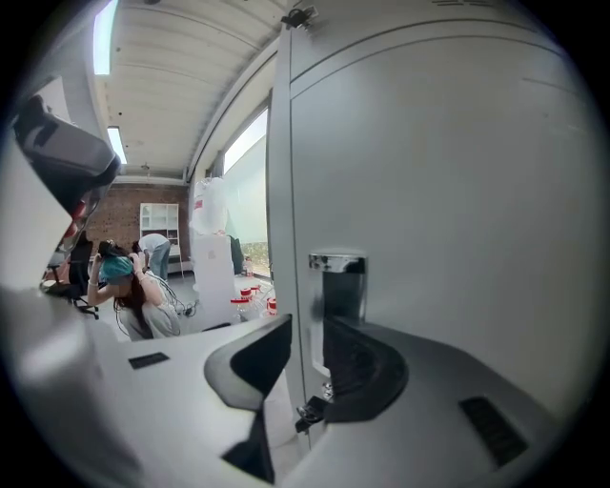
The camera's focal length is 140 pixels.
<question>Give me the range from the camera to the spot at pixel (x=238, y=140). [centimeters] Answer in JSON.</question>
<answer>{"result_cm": 186.8}</answer>
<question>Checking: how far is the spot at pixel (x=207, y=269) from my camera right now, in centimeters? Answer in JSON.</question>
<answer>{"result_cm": 95.1}</answer>
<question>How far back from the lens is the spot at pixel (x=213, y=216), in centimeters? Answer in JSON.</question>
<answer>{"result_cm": 101.7}</answer>
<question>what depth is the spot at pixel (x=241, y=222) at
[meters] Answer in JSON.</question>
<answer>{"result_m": 1.824}</answer>
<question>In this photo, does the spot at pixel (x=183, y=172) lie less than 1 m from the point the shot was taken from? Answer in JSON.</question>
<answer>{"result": false}</answer>
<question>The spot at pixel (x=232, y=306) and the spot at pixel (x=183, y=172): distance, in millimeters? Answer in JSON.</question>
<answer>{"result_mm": 4054}</answer>
